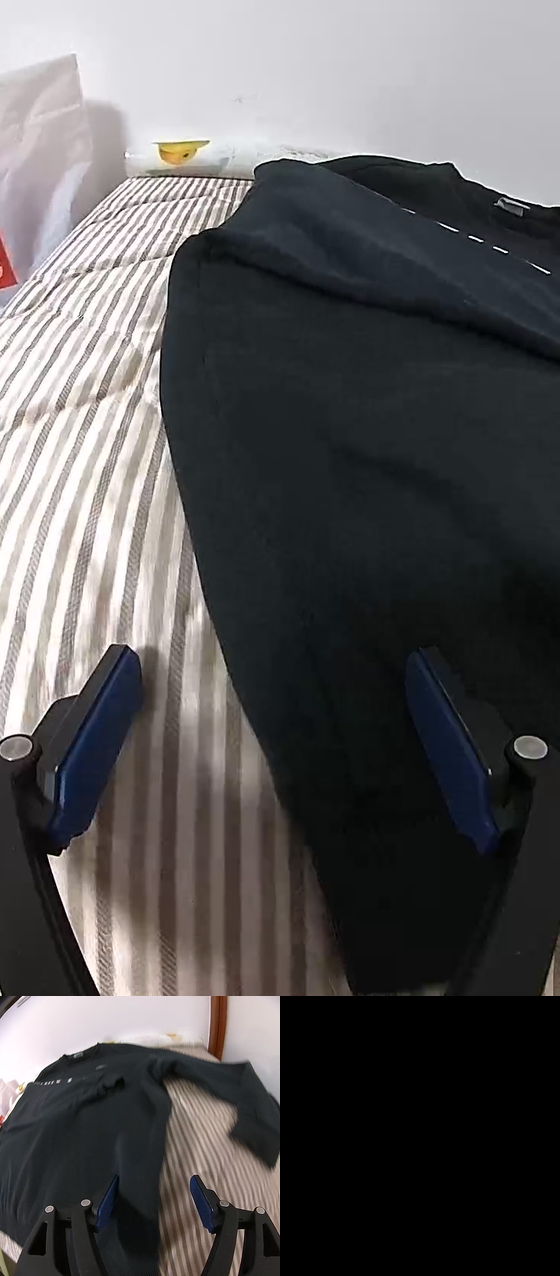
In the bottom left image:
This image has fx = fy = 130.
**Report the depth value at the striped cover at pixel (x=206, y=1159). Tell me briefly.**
From the viewpoint of this photo, the striped cover at pixel (x=206, y=1159) is 140 mm away.

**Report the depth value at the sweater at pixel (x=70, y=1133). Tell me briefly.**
From the viewpoint of this photo, the sweater at pixel (x=70, y=1133) is 179 mm away.

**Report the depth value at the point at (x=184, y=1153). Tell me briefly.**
From the viewpoint of this photo, the point at (x=184, y=1153) is 150 mm away.

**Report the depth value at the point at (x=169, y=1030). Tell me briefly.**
From the viewpoint of this photo, the point at (x=169, y=1030) is 403 mm away.

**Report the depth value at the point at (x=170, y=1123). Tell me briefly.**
From the viewpoint of this photo, the point at (x=170, y=1123) is 180 mm away.

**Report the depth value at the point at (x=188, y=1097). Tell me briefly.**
From the viewpoint of this photo, the point at (x=188, y=1097) is 205 mm away.

